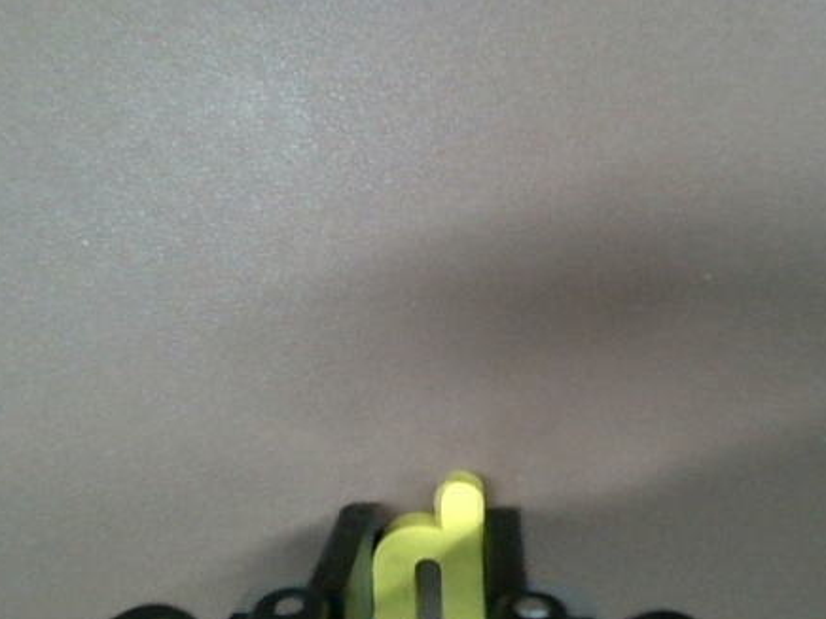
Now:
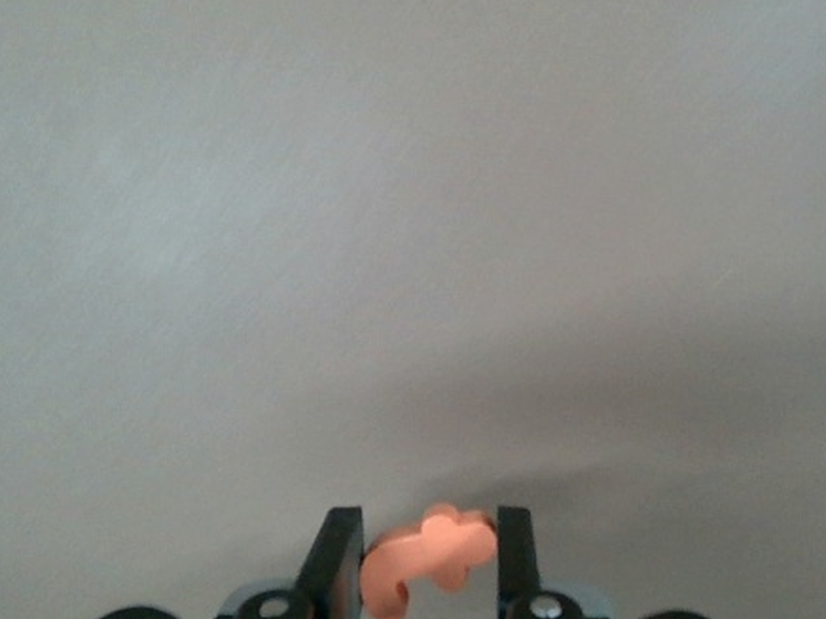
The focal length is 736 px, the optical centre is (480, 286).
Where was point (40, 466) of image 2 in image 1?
[102, 404]
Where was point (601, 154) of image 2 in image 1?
out of view
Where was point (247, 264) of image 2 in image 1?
[353, 123]
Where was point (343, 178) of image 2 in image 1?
out of view
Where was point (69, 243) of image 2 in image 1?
[111, 105]
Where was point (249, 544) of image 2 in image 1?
[376, 498]
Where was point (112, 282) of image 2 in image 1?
[174, 157]
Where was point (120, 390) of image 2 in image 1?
[195, 303]
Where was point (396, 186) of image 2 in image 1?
[557, 1]
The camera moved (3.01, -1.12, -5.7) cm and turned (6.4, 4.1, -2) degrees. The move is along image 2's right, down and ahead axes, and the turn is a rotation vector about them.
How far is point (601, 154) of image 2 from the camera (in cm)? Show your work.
In image 1: out of view, so can't triangulate
Estimated depth: about 21.2 cm
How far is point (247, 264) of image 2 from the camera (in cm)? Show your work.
In image 1: (353, 123)
Lens distortion: small
With the camera's turn undone = (353, 123) rotated by (-6.4, -4.1, 2) degrees = (305, 201)
Disparity in y = 201 - 264 = -63 px
Pixels from centre = 201 - 286 = -85 px
Depth = (focal length * move down - pixels from centre * move ahead) / disparity = (736 * (-1.12) - (-85) * (-5.7)) / (-63) = (-824.32 - 484.5) / (-63) = -1308.82 / (-63) = 20.8 cm
